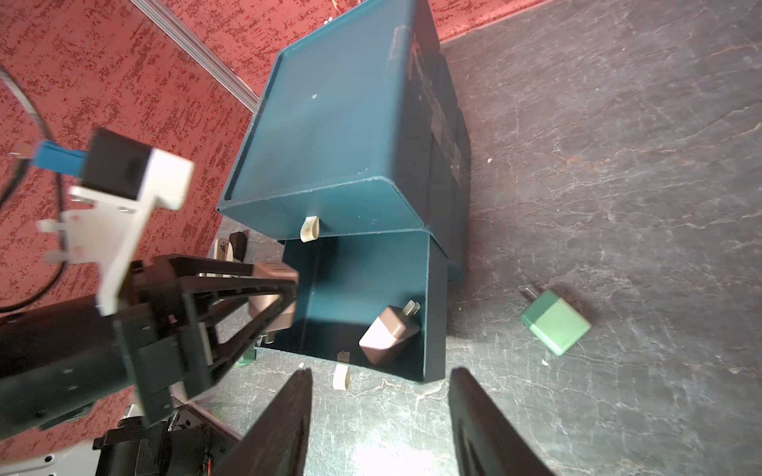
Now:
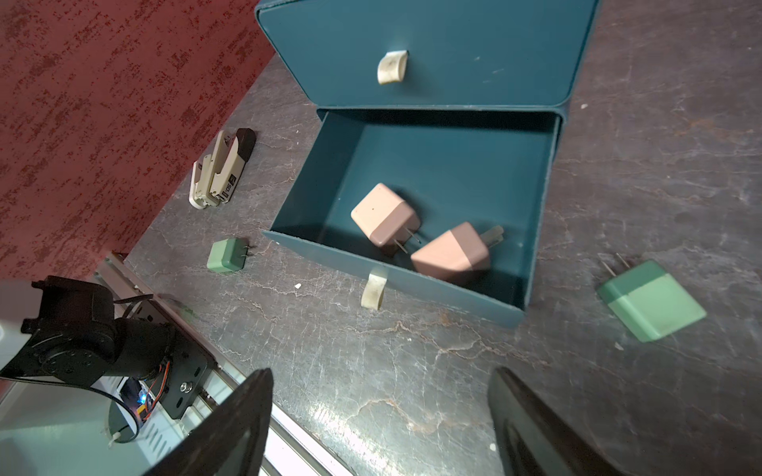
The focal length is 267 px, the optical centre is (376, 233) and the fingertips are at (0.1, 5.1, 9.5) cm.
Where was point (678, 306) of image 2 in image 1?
[571, 324]
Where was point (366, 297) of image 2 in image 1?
[335, 384]
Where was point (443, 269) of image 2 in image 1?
[380, 349]
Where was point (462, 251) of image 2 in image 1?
[388, 331]
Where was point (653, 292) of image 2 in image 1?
[552, 316]
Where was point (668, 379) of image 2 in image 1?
[582, 382]
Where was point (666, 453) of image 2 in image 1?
[590, 444]
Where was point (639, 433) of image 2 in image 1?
[569, 432]
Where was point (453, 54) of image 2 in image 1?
[344, 215]
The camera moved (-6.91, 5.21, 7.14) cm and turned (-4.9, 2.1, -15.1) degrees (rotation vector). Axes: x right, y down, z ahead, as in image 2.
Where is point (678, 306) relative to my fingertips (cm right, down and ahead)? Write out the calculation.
In image 1: (571, 324)
Lens distortion: small
With the camera's turn undone = (571, 324) rotated by (4.9, -2.1, 15.1) degrees = (525, 341)
Disparity in x = 525 − 678 = -153 px
Pixels from centre = 525 − 376 = 149 px
Depth = (focal length × move right − pixels from centre × move ahead) / disparity = (267 × (-6.91) − 149 × 7.14) / (-153) = (-1844.97 − 1063.86) / (-153) = -2908.83 / (-153) = 19.0 cm
Right of the camera ≈ 21.6 cm
Down from the camera ≈ 4.9 cm
From the fingertips = (right, down, depth) − fingertips = (21.6, 4.9, 19.0) − (0.1, 5.1, 9.5) = (21.5, -0.2, 9.5) cm
Between the fingers? no
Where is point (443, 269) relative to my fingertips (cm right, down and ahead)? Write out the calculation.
In image 1: (380, 349)
Lens distortion: small
With the camera's turn undone = (380, 349) rotated by (4.9, -2.1, 15.1) degrees = (344, 319)
Disparity in x = 344 − 443 = -99 px
Pixels from centre = 344 − 376 = -32 px
Depth = (focal length × move right − pixels from centre × move ahead) / disparity = (267 × (-6.91) − (-32) × 7.14) / (-99) = (-1844.97 − (-228.48)) / (-99) = -1616.49 / (-99) = 16.3 cm
Right of the camera ≈ 4.1 cm
Down from the camera ≈ 2.0 cm
From the fingertips = (right, down, depth) − fingertips = (4.1, 2.0, 16.3) − (0.1, 5.1, 9.5) = (4.0, -3.1, 6.8) cm
Between the fingers? no
